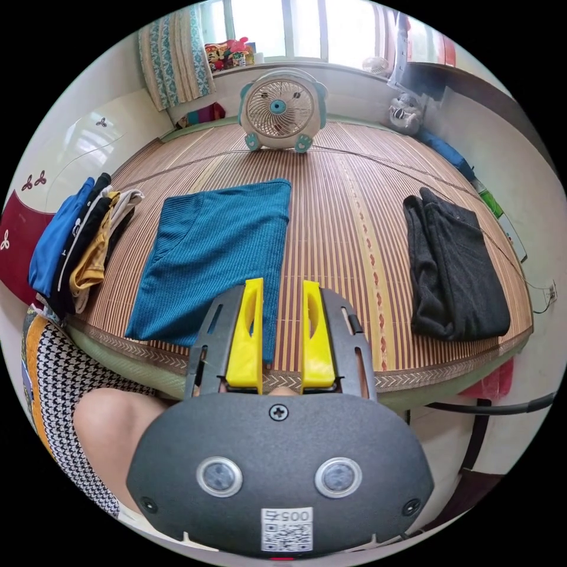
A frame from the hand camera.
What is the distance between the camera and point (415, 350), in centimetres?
19
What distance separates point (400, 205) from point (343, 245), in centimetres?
21
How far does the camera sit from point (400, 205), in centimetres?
30
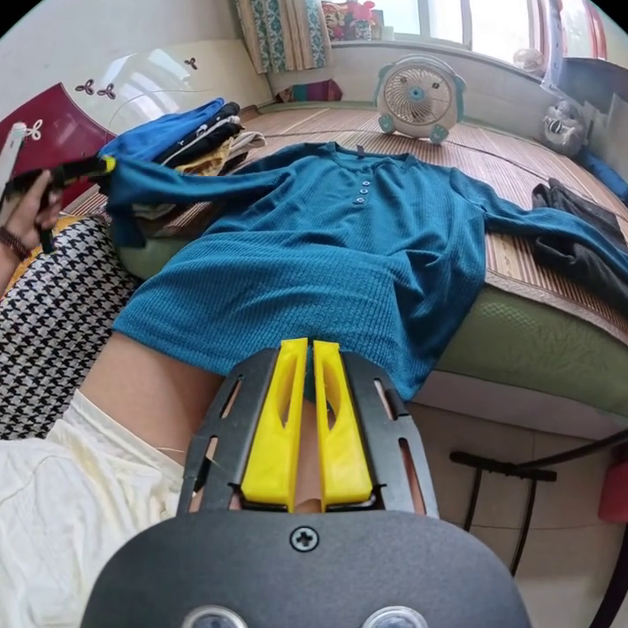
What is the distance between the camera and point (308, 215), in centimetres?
39
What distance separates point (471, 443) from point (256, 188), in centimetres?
79
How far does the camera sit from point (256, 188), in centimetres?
43
